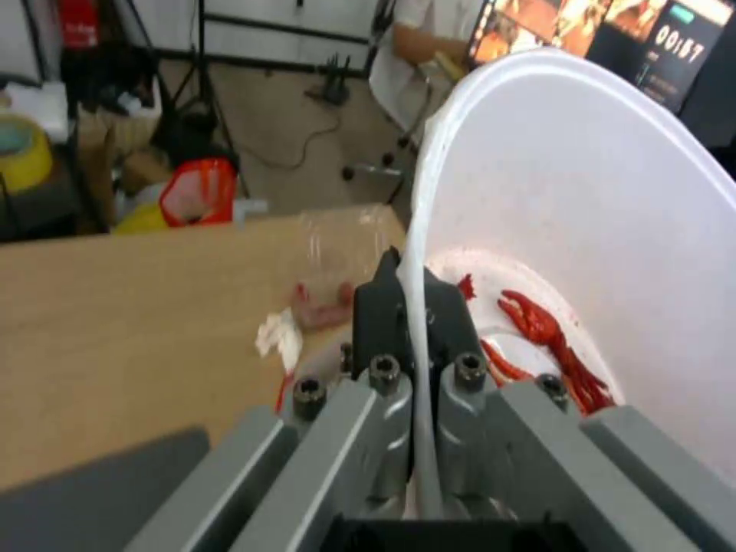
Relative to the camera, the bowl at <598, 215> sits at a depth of 21.9 cm.
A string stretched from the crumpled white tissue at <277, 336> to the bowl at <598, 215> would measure 42.0 cm.
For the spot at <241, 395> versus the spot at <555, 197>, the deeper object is the spot at <241, 395>.
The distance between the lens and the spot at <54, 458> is 38.2 cm.
